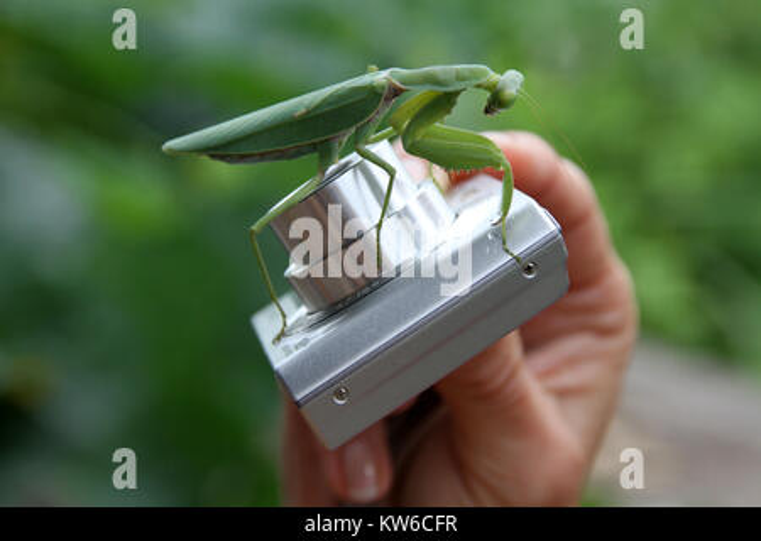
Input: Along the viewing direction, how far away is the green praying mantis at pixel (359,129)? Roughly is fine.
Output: 23 cm.
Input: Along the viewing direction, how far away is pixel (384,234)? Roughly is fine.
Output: 24 cm.
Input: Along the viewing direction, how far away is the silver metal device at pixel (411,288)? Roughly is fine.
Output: 23 cm.
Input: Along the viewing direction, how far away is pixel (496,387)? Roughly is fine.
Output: 28 cm.
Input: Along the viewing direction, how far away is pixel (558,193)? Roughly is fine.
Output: 30 cm.
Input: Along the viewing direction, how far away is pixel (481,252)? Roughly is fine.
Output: 23 cm.
